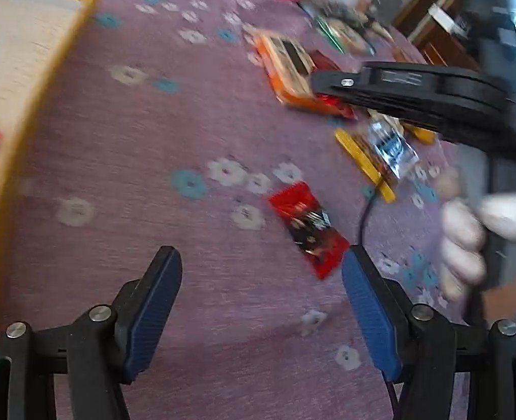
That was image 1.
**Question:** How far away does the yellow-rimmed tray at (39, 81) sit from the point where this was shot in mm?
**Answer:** Roughly 121 mm.

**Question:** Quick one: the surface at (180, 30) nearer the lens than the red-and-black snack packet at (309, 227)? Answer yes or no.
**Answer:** No.

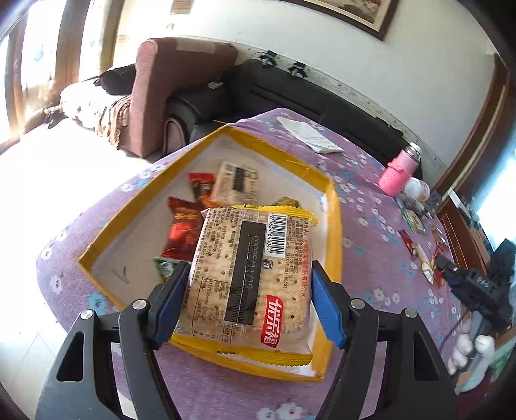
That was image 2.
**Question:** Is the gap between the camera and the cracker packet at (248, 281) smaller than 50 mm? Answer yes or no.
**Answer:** No.

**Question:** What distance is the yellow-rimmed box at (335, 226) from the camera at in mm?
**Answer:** Roughly 259 mm.

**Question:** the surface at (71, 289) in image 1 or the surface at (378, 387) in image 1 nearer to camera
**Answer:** The surface at (71, 289) in image 1.

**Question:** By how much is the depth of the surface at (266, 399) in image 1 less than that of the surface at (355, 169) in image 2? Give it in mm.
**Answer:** 394 mm.

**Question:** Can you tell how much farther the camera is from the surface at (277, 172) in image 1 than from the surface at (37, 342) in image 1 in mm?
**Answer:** Roughly 160 mm.

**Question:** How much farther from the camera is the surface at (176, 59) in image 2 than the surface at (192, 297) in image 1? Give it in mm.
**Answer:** 755 mm.

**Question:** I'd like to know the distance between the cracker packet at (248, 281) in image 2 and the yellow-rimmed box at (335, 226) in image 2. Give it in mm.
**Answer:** Roughly 202 mm.

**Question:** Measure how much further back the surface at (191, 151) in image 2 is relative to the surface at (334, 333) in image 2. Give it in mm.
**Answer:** Roughly 184 mm.

